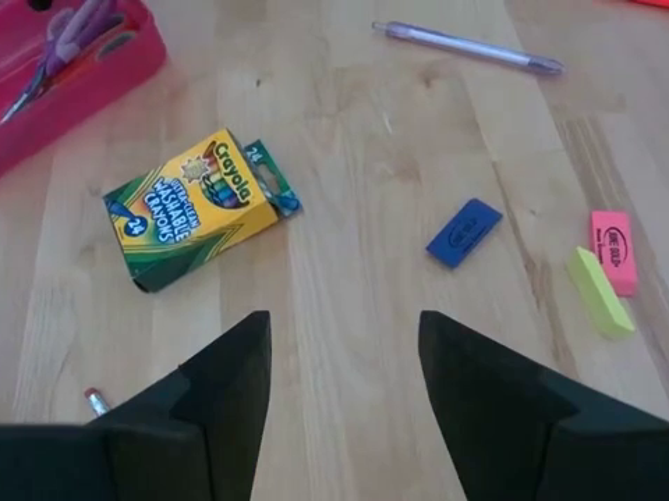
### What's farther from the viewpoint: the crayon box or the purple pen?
The purple pen

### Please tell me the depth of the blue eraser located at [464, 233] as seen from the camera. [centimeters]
Approximately 26.6 centimeters

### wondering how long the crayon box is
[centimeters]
Approximately 11.5 centimeters

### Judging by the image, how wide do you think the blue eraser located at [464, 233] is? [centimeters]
Approximately 2.1 centimeters

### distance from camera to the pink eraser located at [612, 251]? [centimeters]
Approximately 24.6 centimeters

